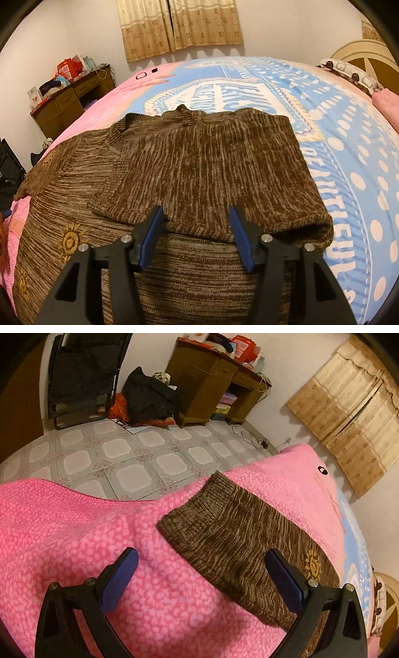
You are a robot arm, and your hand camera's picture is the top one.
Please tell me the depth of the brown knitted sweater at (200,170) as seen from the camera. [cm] 14.4
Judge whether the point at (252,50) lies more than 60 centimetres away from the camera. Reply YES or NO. YES
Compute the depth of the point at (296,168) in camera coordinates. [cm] 12.5
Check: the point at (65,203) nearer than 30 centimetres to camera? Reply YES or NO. YES
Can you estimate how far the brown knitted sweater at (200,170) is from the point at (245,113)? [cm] 11.3
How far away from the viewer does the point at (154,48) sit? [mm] 1355
